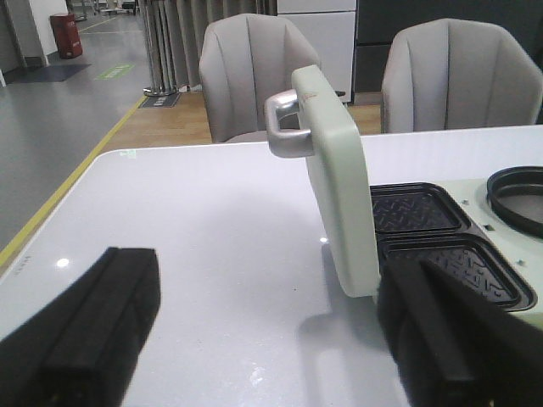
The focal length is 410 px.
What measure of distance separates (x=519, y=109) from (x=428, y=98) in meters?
0.263

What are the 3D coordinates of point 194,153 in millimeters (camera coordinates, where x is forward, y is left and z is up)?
(871, 162, 65)

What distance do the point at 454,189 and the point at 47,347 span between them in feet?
1.907

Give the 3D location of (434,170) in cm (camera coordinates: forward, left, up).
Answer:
(76.2, -29.6, 2.7)

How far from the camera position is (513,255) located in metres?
0.447

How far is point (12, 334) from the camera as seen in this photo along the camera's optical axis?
0.074m

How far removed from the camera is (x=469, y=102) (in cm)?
134.4

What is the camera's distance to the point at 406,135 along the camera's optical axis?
0.913 m

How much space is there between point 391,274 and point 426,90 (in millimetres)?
1367

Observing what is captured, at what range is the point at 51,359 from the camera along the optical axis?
0.069m

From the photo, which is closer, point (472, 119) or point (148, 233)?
point (148, 233)

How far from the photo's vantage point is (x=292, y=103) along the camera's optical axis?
43.5 cm

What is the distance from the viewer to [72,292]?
0.287 ft

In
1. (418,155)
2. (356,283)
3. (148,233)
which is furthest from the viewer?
(418,155)

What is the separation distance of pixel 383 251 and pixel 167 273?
0.274 m

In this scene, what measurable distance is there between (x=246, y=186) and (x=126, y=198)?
207 mm

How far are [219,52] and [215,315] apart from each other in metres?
1.321

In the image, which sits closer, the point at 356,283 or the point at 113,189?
the point at 356,283

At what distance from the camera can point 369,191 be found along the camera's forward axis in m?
0.309

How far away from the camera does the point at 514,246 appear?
46.1cm

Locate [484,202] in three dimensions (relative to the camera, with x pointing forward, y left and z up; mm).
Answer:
(541, -274, -23)

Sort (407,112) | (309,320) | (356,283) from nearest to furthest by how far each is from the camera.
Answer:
(356,283) < (309,320) < (407,112)

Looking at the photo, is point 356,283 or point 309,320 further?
point 309,320
